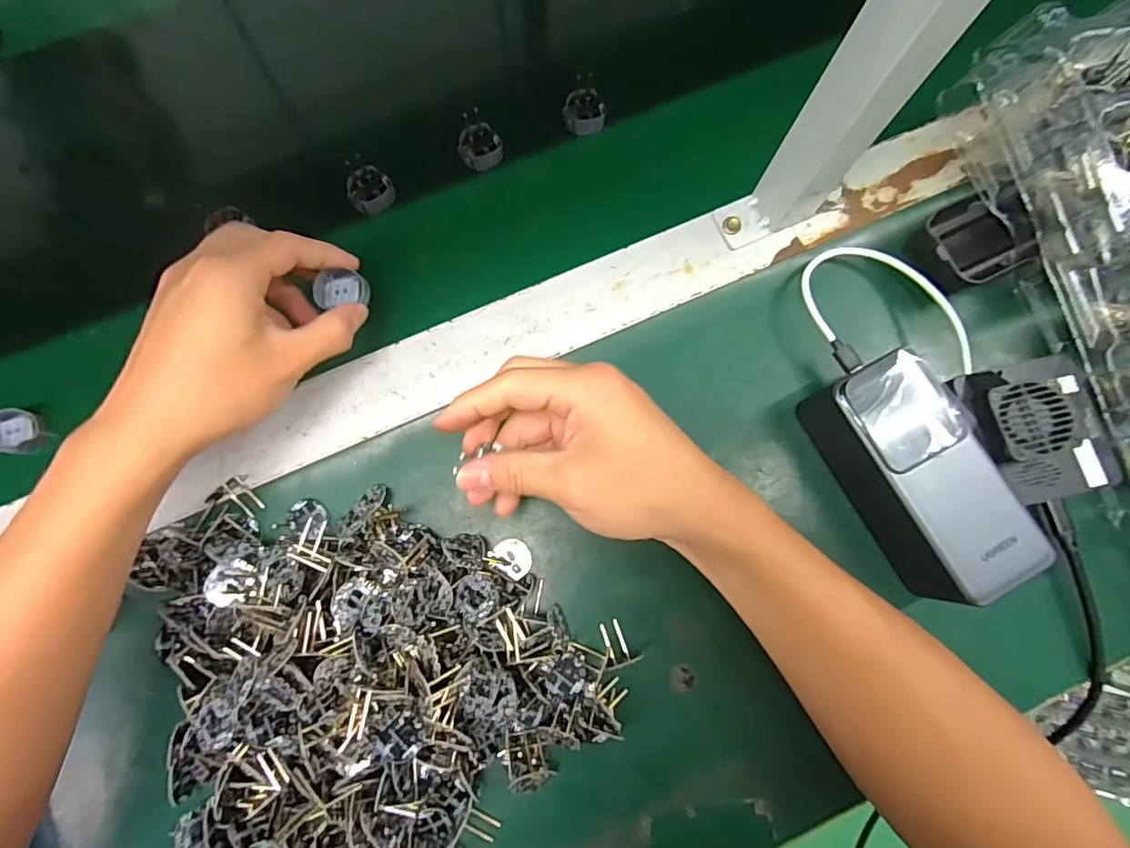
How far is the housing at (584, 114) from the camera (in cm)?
37.6
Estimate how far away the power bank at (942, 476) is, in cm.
30.2
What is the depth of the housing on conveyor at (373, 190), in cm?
36.4
